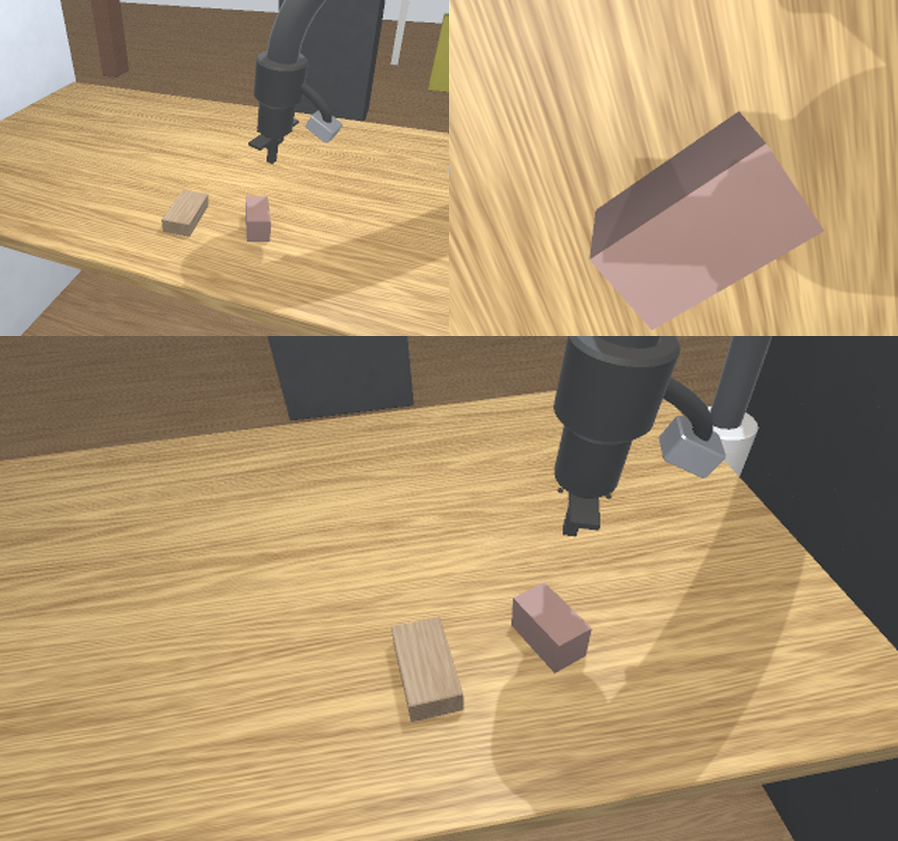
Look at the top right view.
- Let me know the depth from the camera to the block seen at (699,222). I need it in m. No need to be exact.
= 0.17
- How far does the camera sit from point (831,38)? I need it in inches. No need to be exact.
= 8
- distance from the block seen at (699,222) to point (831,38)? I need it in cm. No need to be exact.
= 9
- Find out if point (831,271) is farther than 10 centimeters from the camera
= yep
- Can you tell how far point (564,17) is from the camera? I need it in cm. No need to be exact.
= 18
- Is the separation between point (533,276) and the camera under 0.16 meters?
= nope
